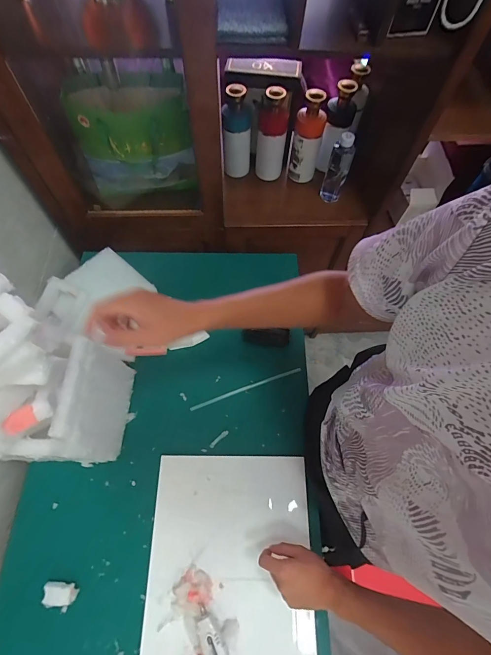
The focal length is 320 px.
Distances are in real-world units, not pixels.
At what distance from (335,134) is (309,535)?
0.949 meters

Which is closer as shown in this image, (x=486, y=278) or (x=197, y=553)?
(x=486, y=278)

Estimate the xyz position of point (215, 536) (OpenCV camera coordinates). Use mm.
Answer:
(-59, 405, 629)

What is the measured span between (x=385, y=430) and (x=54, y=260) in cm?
87.7

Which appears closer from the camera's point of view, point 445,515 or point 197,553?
point 445,515

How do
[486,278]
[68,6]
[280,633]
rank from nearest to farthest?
[486,278] → [280,633] → [68,6]

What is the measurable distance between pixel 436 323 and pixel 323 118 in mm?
781

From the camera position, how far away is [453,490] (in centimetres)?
26.4

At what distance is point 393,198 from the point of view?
3.146 ft

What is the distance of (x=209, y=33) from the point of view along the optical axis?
1.711ft

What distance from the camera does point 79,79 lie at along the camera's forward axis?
786 millimetres

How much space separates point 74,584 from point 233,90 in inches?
43.21

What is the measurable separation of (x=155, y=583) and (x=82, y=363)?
41.4 centimetres

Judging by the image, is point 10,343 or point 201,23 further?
point 201,23

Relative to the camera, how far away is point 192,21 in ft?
1.646

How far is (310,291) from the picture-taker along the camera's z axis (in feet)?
1.477

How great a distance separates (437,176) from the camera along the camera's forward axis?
1169 millimetres

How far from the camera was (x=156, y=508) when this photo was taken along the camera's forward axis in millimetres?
634

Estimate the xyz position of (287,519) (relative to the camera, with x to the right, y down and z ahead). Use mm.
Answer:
(84, 380, 644)

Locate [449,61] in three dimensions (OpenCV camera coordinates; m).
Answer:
(0.403, -0.524, 0.640)

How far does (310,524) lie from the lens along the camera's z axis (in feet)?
2.104

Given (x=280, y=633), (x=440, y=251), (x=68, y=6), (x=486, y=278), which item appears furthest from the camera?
(x=68, y=6)

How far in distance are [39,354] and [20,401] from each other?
74mm
